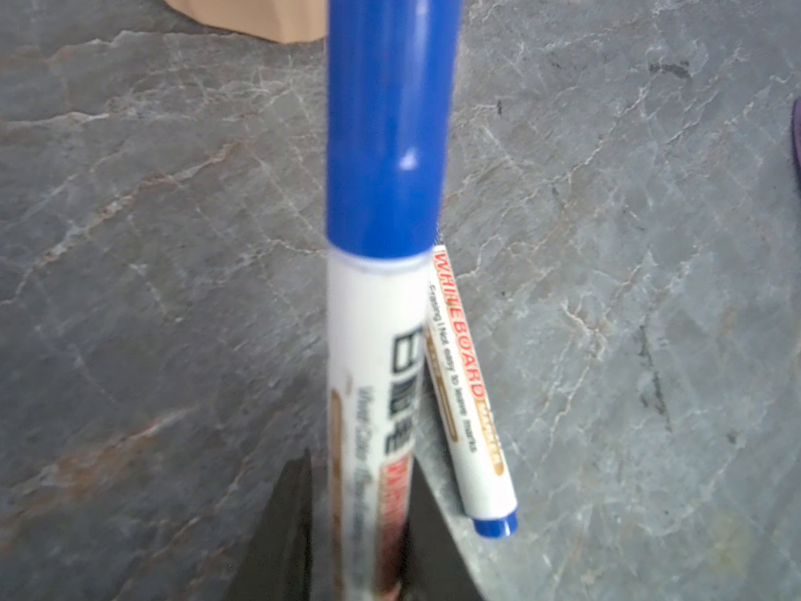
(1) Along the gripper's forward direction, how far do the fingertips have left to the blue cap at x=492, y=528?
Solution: 0.005 metres.
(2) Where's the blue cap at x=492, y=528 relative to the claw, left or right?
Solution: Right.
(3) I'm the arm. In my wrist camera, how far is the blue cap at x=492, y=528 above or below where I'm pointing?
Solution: Down: 0.024 metres.
